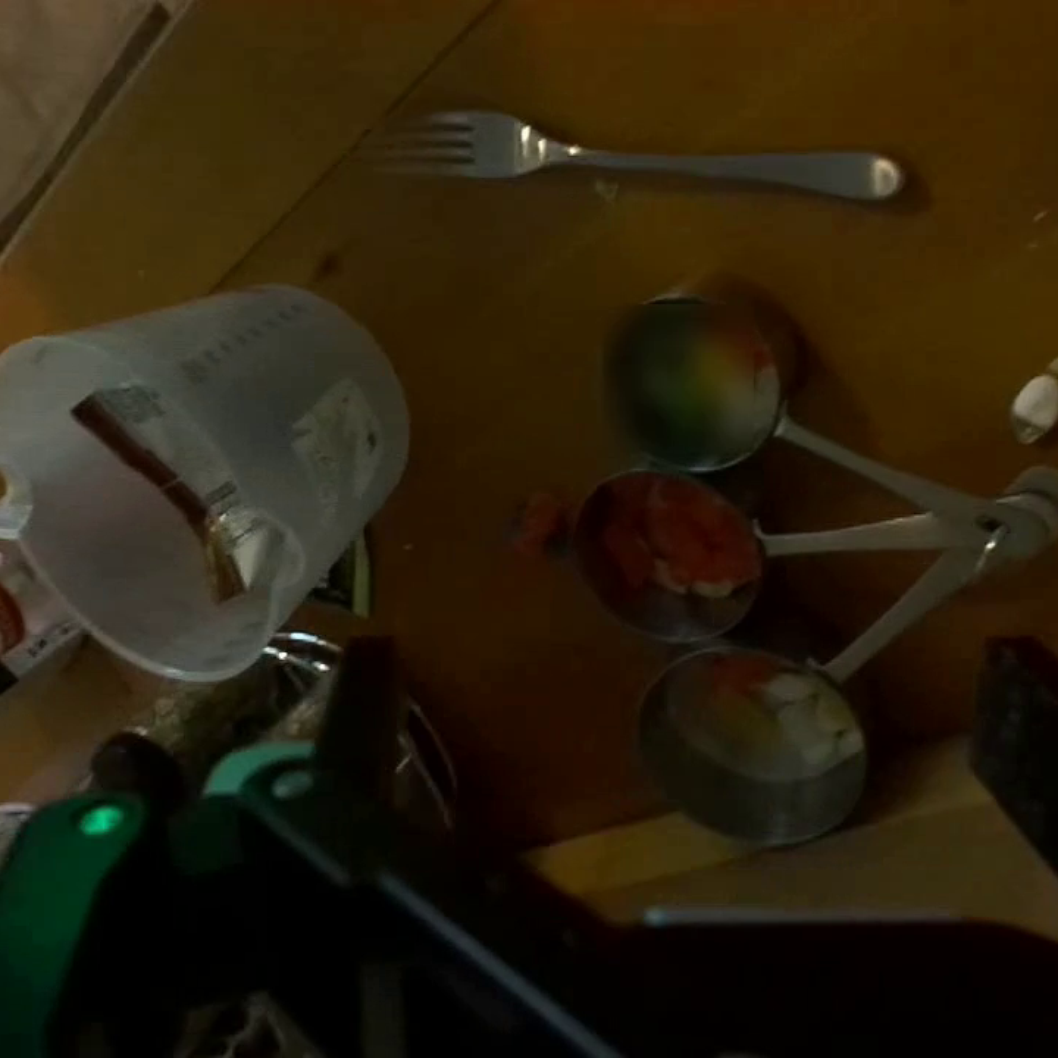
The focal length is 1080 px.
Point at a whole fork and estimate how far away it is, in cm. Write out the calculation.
Pixel: (713, 168)
Opposite edges: (376, 138), (904, 172)
Apparent span = √((904 − 376)² + (172 − 138)²) = 529 px
True span ≈ 18.6 cm
Depth = focal length × true span ÷ apparent span = 1080 × 18.6 ÷ 529 = 38.0 cm
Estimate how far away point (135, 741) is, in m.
0.490
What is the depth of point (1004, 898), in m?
0.383
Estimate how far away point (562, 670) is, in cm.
49.3
